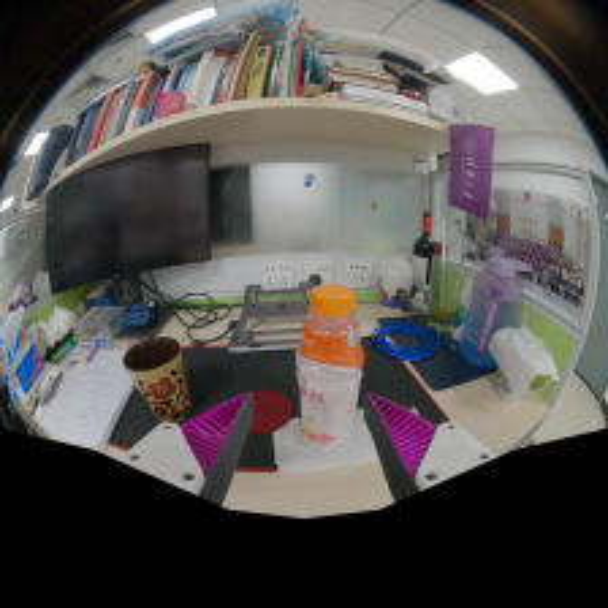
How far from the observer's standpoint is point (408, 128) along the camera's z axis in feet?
1.232

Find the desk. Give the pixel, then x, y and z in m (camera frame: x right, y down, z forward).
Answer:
(299, 479), at (-0.006, 0.199, 0.212)

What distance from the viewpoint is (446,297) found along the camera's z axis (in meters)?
0.517

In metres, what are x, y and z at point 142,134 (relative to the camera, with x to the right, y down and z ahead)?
(-0.335, -0.346, 0.291)

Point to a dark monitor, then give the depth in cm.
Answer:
(128, 215), 43.7 cm

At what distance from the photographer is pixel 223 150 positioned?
52.6 centimetres

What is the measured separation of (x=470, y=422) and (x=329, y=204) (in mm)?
612

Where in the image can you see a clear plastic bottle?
(329, 370)

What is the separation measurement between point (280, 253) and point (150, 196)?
0.397m

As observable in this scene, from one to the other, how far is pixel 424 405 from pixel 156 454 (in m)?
0.349

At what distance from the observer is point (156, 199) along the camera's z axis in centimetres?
45.9

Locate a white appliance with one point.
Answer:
[522, 359]

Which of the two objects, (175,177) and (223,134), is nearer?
(223,134)

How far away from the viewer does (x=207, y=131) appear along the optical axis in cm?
38.8

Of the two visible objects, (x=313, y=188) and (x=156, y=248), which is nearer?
(x=156, y=248)

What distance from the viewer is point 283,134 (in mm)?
473

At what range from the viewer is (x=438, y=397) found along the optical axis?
12.31 inches

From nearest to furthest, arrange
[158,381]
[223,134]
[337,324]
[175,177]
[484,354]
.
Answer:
1. [337,324]
2. [158,381]
3. [484,354]
4. [223,134]
5. [175,177]

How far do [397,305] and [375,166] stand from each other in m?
0.406

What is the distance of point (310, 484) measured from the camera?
20.5 cm

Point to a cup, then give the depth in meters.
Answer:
(158,378), 0.231 meters

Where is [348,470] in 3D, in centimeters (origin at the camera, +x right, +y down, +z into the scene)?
(5.0, 19.5, 21.9)

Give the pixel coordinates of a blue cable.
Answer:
[408, 340]
